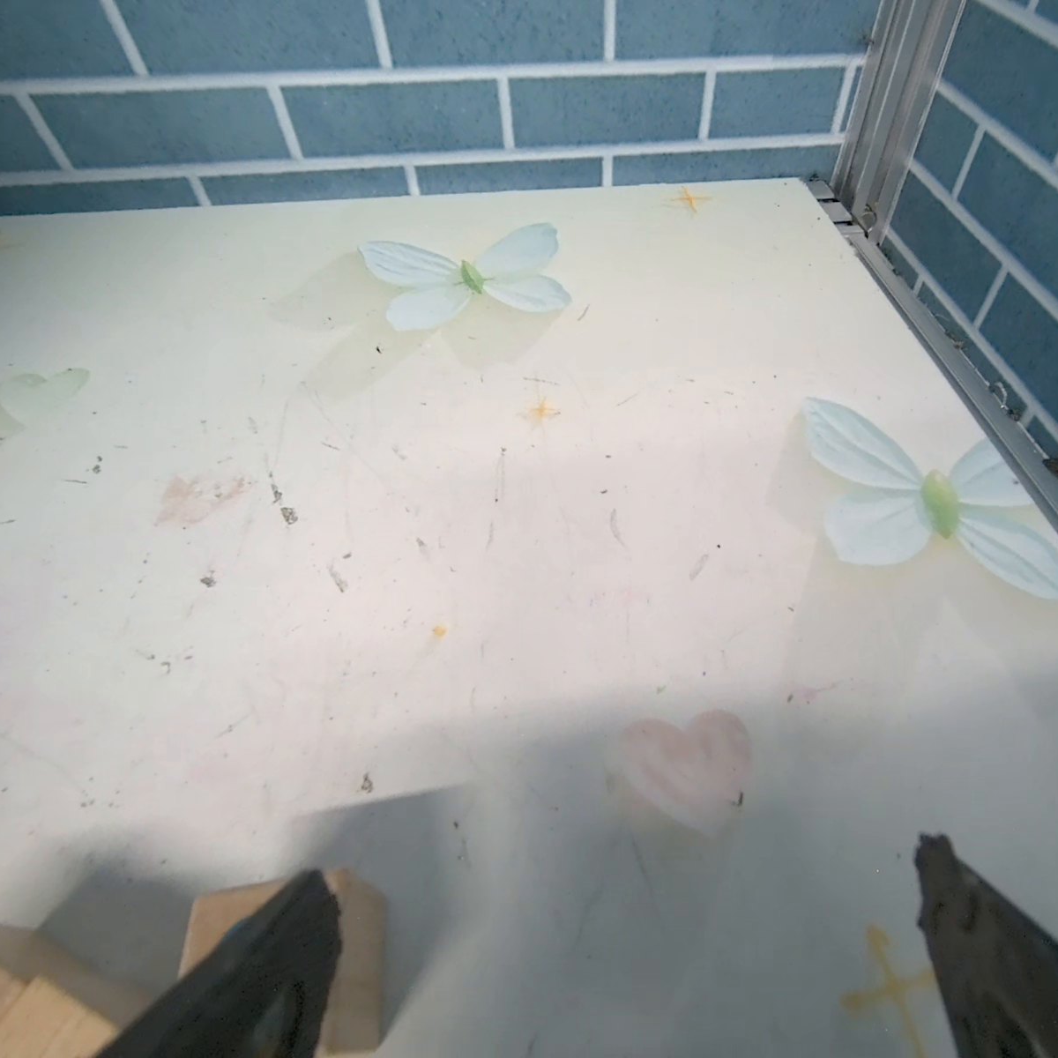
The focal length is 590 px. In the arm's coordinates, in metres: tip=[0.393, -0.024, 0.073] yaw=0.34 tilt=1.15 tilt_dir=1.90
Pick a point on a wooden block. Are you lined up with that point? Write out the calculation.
Wooden block: at (219, 909)
Going straight down, the gripper lands at: (606, 942)
Offset right in the image ~ -0.077 m
Offset up in the image ~ 0.000 m
Image right, in the arm's axes = (cos(yaw), sin(yaw)) = (cos(0.34), sin(0.34)) = (0.943, 0.333)
Image up, in the arm's axes = (-sin(yaw), cos(yaw)) = (-0.333, 0.943)
Move = offset right * image right + offset up * image up = -0.077 * (0.943, 0.333) + 0.000 * (-0.333, 0.943) = (-0.073, -0.026) m
Goal = tip + move = (0.393, -0.024) + (-0.073, -0.026) = (0.320, -0.050) m
Length of the move = sqrt((-0.073)**2 + (-0.026)**2) = 0.077 m
Lined up (within 0.02 m)? 0.077 >= 0.02, so no
